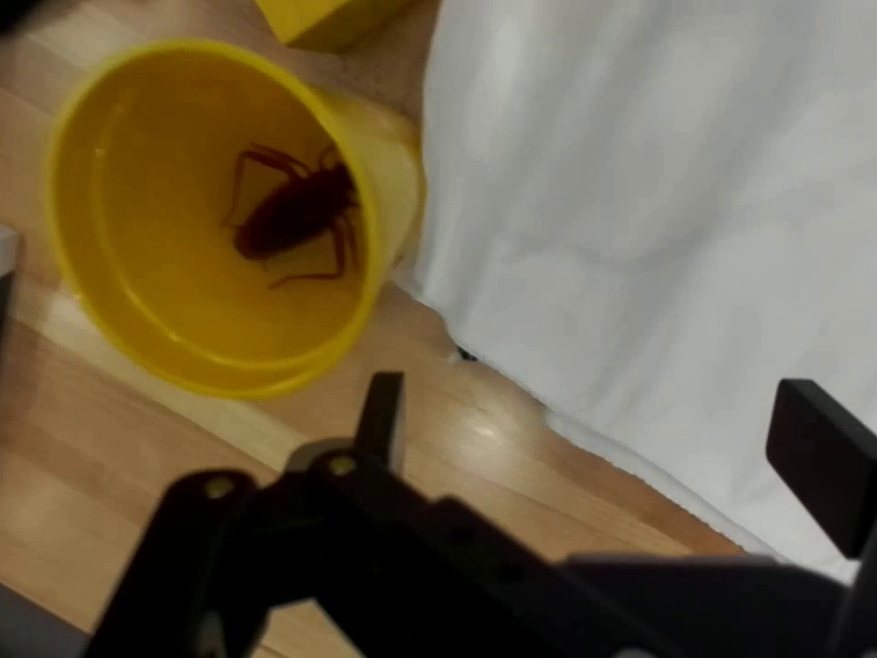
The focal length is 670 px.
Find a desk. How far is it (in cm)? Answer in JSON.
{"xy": [477, 458], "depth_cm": 31.6}
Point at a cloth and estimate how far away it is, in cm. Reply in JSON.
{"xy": [706, 228], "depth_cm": 25.8}
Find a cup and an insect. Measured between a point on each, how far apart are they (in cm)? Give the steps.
Cup: pixel (185, 288), depth ≈ 20.8 cm
Insect: pixel (293, 217), depth ≈ 24.8 cm
Difference across the image ≈ 3.7 cm
Depth difference = 24.8 - 20.8 = 4.0 cm
Distance = sqrt(difference across the image^2 + depth difference^2) = sqrt(3.7^2 + 4.0^2) = 5.4 cm
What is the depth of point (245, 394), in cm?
17.4
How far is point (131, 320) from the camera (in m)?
0.188
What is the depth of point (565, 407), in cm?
28.7
